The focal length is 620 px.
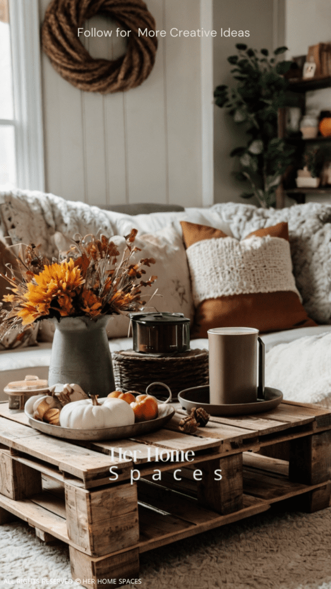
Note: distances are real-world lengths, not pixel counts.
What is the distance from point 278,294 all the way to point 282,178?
1.54 meters

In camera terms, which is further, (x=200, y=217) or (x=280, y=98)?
(x=280, y=98)

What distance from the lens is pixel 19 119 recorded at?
2.90 m

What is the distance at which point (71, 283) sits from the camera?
1233 millimetres

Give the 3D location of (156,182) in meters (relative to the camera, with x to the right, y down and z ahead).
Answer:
(-0.05, -0.61, 3.38)

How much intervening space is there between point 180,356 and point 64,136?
6.42ft

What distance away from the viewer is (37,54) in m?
2.88

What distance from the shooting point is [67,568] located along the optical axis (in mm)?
1092

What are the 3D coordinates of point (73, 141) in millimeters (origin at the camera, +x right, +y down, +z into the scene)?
(-449, -750, 3066)

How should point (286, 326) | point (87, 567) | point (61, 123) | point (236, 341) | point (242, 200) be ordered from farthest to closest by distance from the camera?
1. point (242, 200)
2. point (61, 123)
3. point (286, 326)
4. point (236, 341)
5. point (87, 567)

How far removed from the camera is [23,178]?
2.93 m

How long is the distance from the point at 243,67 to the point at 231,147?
44 centimetres

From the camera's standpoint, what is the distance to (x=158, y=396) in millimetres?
1371

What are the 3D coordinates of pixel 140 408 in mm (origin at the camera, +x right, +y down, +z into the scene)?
(-45, 206, 1124)

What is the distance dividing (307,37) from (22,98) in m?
1.80

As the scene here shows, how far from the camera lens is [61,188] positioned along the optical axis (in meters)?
3.04

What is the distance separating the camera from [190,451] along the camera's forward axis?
1.02 metres

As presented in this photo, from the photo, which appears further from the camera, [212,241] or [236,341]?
[212,241]

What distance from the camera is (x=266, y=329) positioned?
231 cm

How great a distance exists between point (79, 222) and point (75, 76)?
1.02 m

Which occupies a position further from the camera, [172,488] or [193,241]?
[193,241]

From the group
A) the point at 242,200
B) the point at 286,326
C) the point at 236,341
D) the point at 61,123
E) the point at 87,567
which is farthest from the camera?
the point at 242,200

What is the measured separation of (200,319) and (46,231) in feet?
2.10
